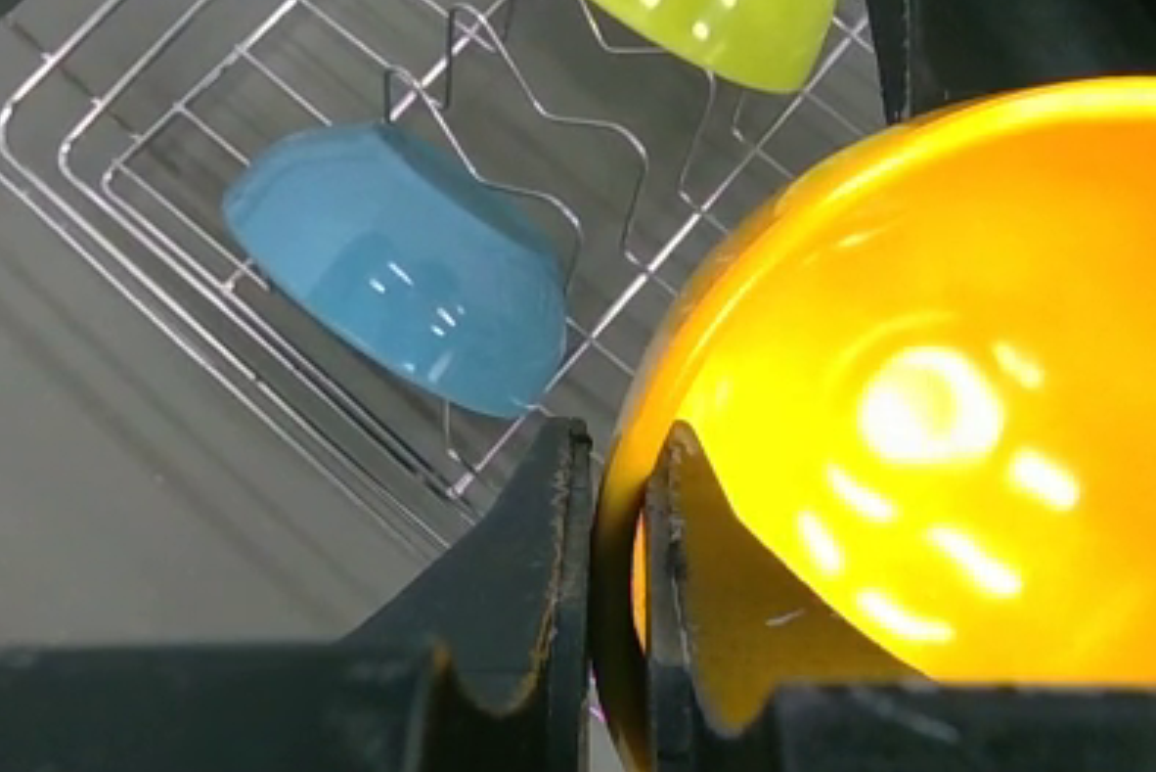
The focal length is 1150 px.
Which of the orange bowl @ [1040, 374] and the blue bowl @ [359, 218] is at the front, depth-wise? the orange bowl
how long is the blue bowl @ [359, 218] about 0.105 m
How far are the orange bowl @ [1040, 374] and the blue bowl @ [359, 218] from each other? about 0.201 m
